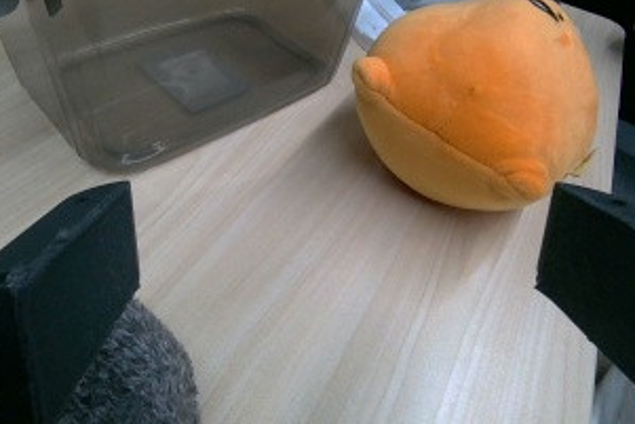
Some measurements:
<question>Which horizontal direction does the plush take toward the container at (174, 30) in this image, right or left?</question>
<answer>left</answer>
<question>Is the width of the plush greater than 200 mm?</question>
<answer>no</answer>
